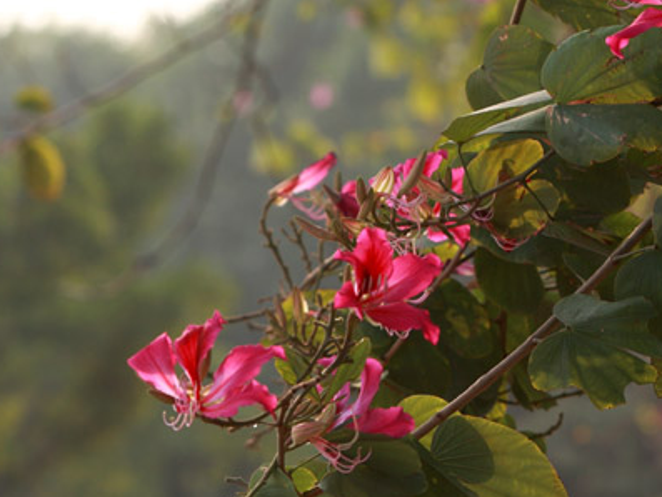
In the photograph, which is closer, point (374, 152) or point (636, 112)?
point (636, 112)

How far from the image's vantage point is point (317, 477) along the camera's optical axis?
1.55m

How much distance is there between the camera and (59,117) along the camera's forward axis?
4641mm

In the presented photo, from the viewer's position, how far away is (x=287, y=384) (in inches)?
64.3

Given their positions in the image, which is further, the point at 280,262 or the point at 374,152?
the point at 374,152

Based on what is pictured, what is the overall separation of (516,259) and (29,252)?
49.9 ft

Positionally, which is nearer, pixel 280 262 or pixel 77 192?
pixel 280 262

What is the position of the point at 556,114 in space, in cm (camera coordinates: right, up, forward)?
(21, 13, 160)

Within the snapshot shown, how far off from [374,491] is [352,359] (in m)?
0.13

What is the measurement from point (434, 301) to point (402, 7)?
6052mm

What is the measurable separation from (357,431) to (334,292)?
322 mm

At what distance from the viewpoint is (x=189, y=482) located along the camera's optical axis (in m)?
32.8

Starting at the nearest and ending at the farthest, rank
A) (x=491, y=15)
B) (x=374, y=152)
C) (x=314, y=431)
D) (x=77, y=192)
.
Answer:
(x=314, y=431) < (x=491, y=15) < (x=374, y=152) < (x=77, y=192)

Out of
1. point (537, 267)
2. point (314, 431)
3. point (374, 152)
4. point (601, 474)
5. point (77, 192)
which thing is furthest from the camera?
point (601, 474)

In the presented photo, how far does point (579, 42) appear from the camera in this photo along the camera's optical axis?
5.36 feet

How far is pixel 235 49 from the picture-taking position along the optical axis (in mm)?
6614

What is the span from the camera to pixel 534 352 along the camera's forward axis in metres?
1.59

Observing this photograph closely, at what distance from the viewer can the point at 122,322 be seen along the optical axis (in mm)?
18598

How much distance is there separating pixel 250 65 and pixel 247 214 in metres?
29.1

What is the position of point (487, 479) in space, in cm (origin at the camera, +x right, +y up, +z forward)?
(15, -21, 154)

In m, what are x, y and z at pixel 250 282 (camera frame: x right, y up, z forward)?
(-1.61, -0.70, 34.04)

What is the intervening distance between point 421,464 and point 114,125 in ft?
55.9

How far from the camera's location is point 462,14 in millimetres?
7522
